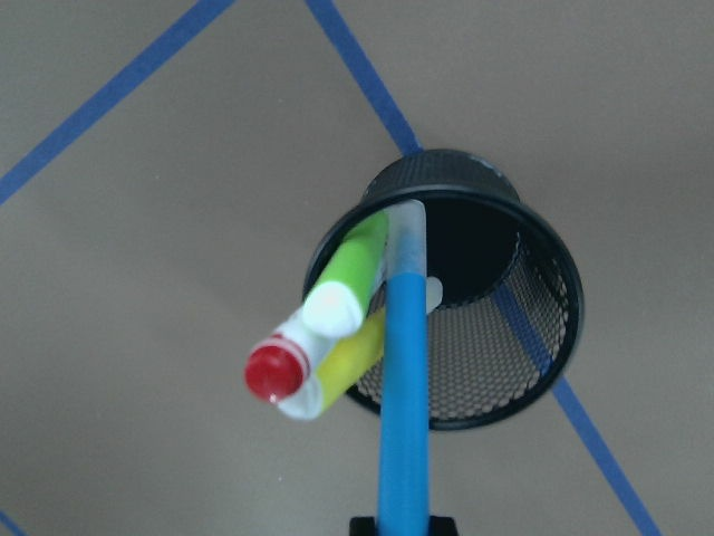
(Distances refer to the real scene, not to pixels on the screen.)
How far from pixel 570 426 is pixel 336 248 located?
0.194 meters

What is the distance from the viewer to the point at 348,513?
32.9cm

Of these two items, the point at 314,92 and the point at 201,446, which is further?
the point at 201,446

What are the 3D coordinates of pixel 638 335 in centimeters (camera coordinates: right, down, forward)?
(14.2, 3.5, 25.9)

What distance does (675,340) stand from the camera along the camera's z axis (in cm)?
25.7

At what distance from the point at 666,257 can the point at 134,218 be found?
269 mm

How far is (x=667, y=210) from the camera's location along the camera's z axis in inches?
9.29

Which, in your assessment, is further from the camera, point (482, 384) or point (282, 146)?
point (282, 146)

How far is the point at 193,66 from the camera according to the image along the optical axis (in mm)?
244

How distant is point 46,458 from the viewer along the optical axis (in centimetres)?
35.2

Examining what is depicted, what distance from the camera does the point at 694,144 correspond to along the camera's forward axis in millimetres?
225

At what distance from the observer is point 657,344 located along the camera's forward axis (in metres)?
0.259

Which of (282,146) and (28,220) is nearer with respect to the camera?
(282,146)

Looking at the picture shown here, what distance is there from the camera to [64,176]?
10.79 inches

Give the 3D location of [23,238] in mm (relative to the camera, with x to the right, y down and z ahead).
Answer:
(-189, -16, 292)

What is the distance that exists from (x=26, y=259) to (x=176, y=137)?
124 millimetres

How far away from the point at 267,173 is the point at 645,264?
18.9 cm
